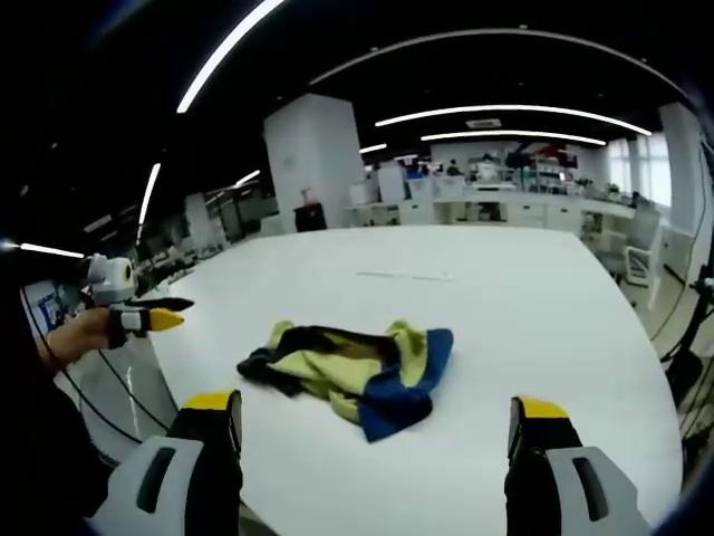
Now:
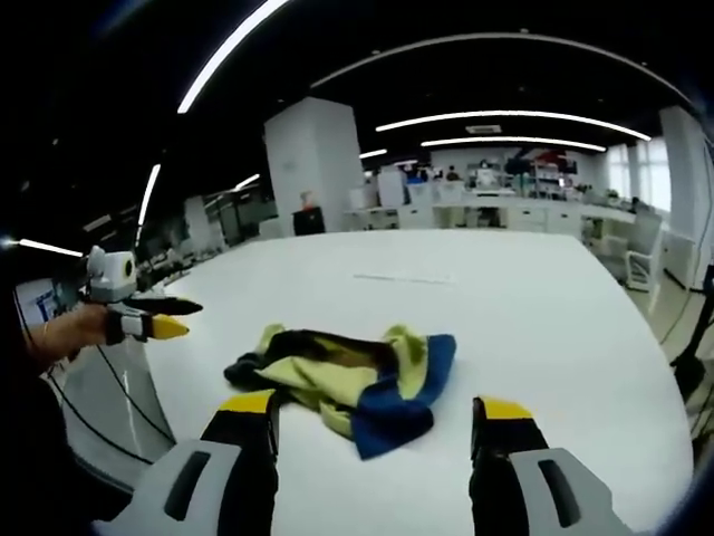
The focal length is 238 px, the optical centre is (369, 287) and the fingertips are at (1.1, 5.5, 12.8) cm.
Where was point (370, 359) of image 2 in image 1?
[374, 351]
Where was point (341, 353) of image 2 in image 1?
[348, 346]
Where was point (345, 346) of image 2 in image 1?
[351, 340]
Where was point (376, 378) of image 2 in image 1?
[380, 368]
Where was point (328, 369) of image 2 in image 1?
[336, 361]
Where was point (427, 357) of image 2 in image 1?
[427, 350]
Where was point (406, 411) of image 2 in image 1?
[408, 398]
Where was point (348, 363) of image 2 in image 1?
[354, 355]
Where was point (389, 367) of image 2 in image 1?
[392, 359]
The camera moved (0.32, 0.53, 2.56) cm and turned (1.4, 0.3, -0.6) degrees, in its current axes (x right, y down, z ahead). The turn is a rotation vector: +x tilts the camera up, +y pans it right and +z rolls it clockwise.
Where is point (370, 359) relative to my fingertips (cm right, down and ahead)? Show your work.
In image 1: (374, 351)
Lens distortion: small
Corrected for the turn = (374, 351) rotated by (-1.4, -0.3, 0.6) degrees = (372, 357)
Parallax in x = 372 - 370 = 2 px, too small to triangulate
Estimated depth ≈ 27.4 cm
Right of the camera ≈ 0.2 cm
Down from the camera ≈ 8.5 cm
From the fingertips = (right, down, depth) - fingertips = (0.2, 8.5, 27.4) - (1.1, 5.5, 12.8) = (-0.9, 3.0, 14.6) cm
Between the fingers? no
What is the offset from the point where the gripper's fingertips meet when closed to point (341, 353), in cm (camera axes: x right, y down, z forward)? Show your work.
In image 1: (348, 346)
Lens distortion: small
Corrected for the turn = (348, 346) rotated by (-1.4, -0.3, 0.6) degrees = (346, 352)
Parallax in x = 346 - 341 = 5 px, too small to triangulate
Estimated depth ≈ 28.6 cm
Right of the camera ≈ -3.4 cm
Down from the camera ≈ 8.2 cm
From the fingertips = (right, down, depth) - fingertips = (-3.4, 8.2, 28.6) - (1.1, 5.5, 12.8) = (-4.5, 2.7, 15.8) cm
Between the fingers? no
